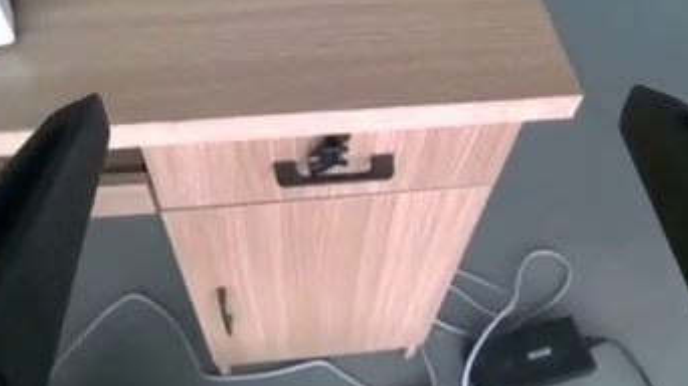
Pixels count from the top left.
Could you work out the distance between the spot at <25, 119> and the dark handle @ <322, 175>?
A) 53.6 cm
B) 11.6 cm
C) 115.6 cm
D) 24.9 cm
D)
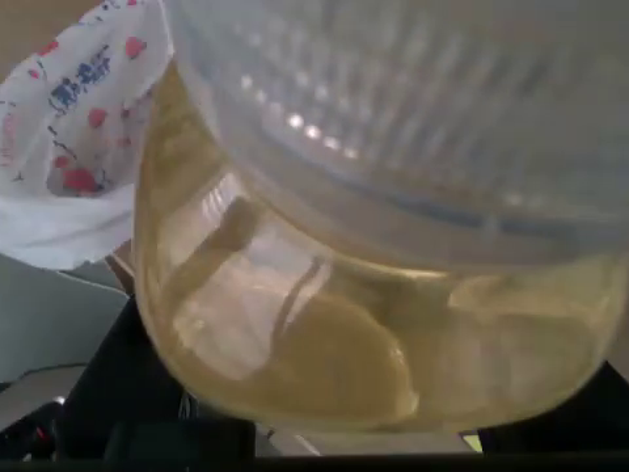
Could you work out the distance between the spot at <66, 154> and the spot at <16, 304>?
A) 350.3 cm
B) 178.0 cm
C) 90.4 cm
C)
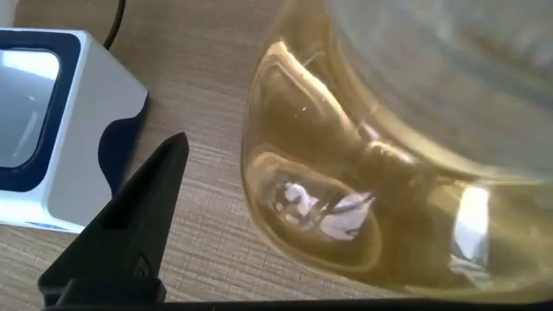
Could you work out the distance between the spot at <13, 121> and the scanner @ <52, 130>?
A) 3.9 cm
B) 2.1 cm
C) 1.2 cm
A)
